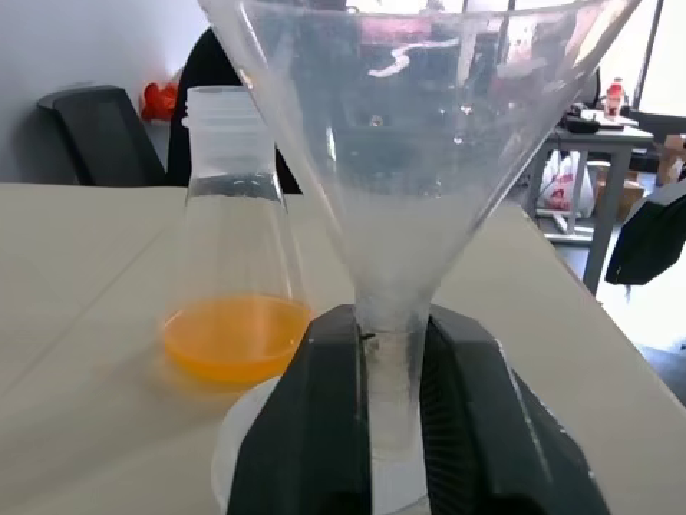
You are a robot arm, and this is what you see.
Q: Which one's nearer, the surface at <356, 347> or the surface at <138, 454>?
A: the surface at <356, 347>
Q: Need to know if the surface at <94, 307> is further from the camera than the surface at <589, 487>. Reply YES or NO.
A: YES
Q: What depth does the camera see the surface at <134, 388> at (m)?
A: 0.313 m
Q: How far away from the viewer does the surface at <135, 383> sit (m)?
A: 0.317 m
